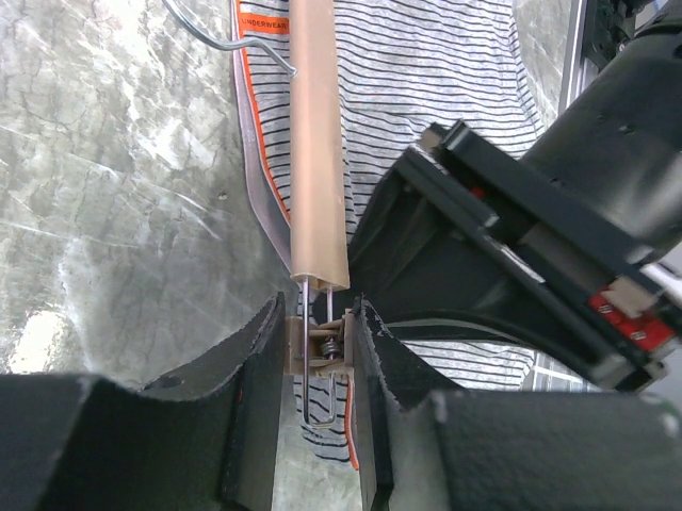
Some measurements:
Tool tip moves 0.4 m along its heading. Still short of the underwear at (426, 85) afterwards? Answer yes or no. no
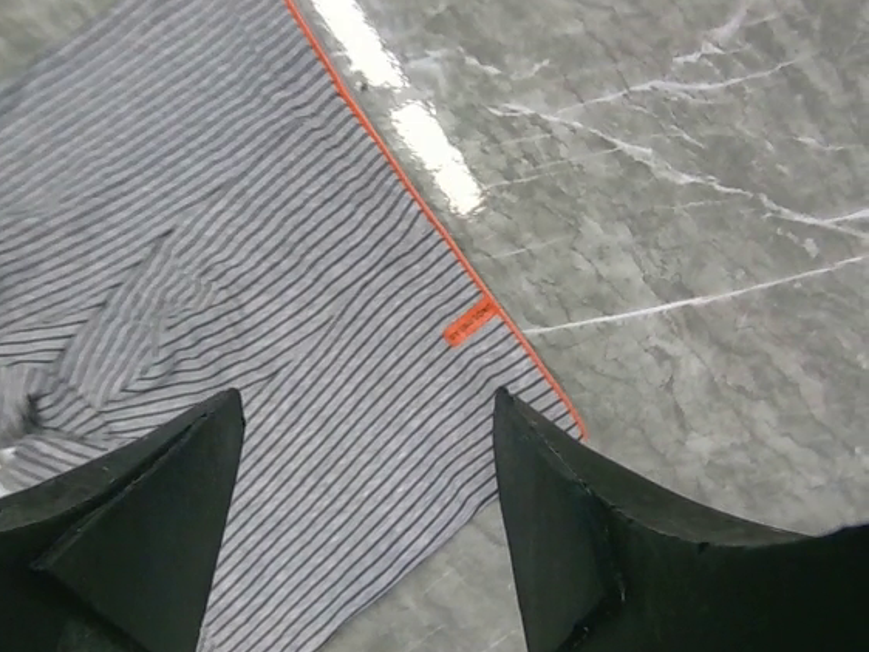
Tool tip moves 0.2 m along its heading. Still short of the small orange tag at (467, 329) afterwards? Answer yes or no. no
